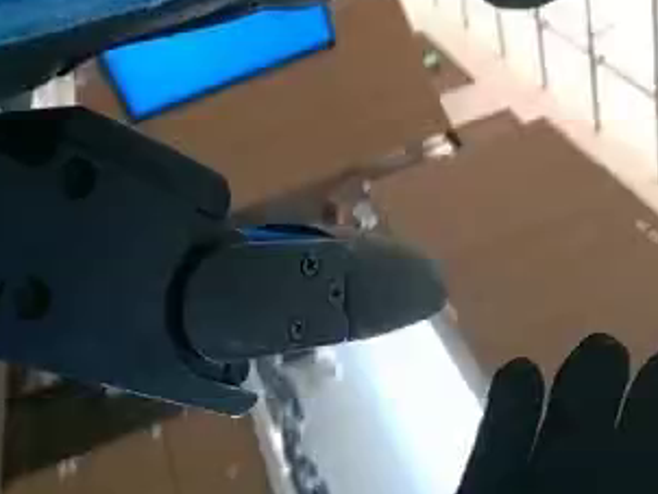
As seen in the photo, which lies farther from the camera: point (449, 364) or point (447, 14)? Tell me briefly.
point (447, 14)
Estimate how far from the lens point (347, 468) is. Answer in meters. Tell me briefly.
The camera is 2.86 meters from point (347, 468).
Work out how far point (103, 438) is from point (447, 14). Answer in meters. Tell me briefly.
approx 3.21 meters
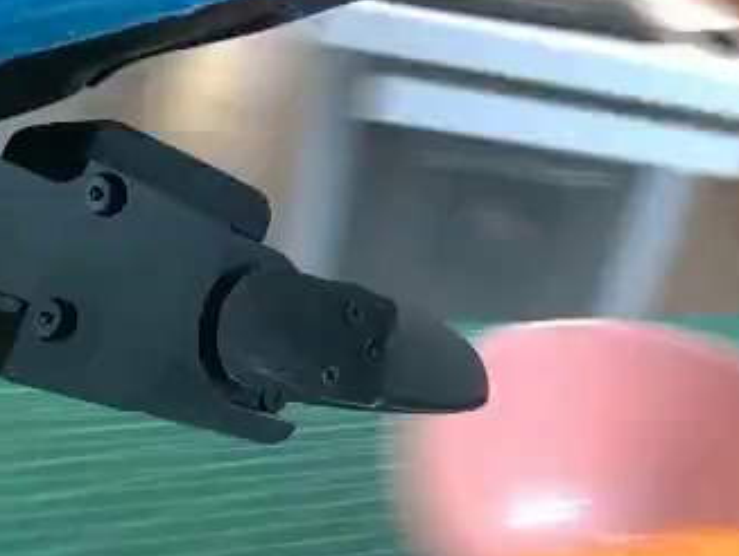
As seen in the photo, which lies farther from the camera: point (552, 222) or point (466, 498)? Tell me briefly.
point (552, 222)
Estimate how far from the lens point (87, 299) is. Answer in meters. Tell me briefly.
The camera is 0.09 meters from point (87, 299).
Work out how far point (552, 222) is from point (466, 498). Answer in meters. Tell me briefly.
approx 0.81 meters
